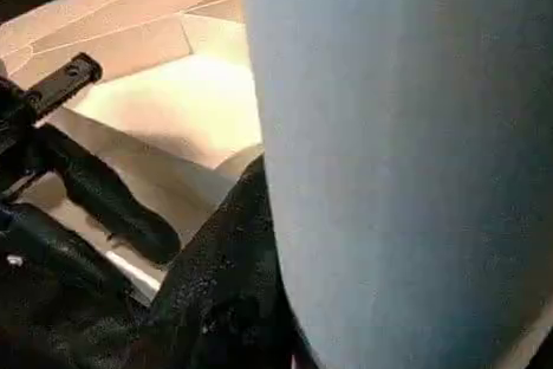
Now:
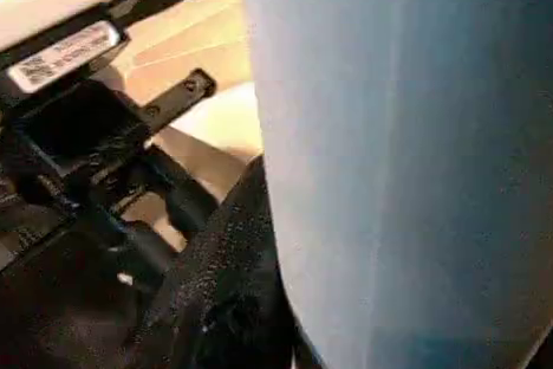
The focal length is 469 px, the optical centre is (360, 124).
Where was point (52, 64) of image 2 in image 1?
out of view
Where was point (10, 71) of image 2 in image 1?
out of view
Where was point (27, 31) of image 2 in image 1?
out of view
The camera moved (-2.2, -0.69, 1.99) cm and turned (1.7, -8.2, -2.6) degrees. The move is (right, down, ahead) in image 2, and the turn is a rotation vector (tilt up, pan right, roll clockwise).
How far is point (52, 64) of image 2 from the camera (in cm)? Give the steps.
Same point in image 1: out of view, so can't triangulate
Estimated depth ≈ 15.5 cm
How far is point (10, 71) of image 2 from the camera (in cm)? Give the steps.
Same point in image 1: out of view, so can't triangulate
Estimated depth ≈ 14.9 cm
